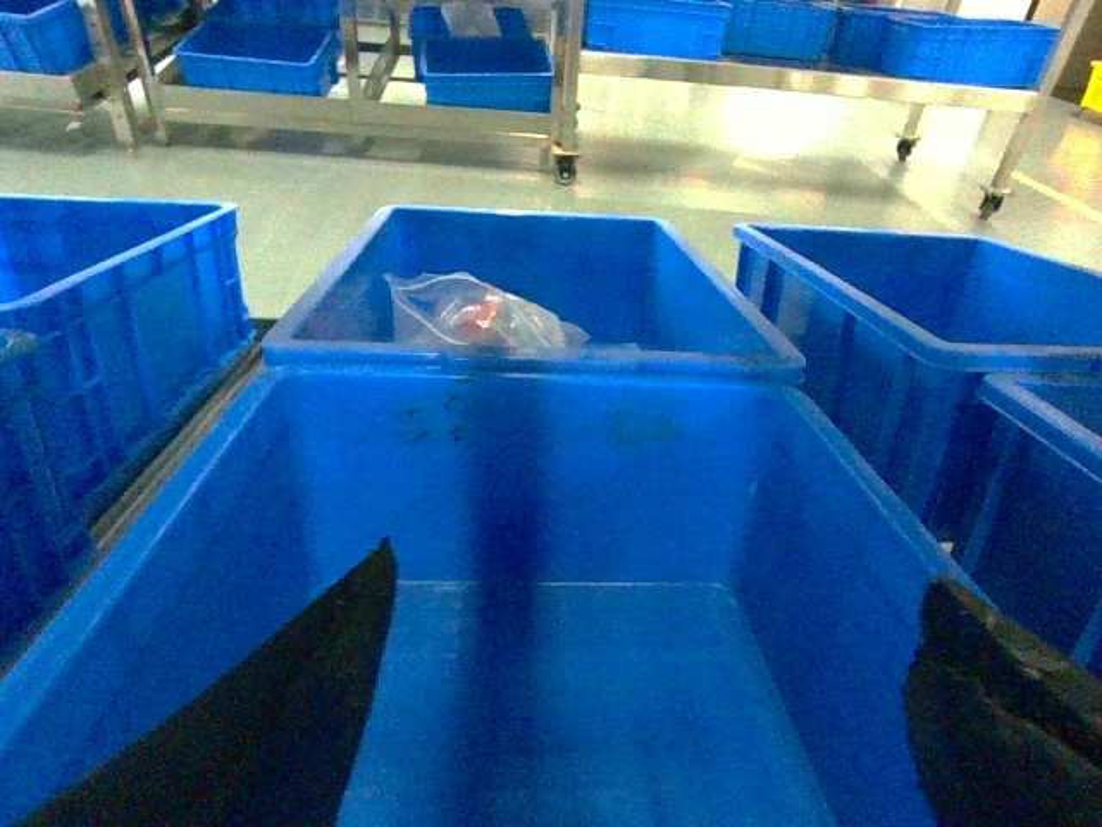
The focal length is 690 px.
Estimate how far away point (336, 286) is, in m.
0.54
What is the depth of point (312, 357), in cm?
40.6
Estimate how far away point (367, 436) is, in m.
0.42
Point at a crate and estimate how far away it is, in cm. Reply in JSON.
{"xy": [656, 309], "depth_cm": 80.4}
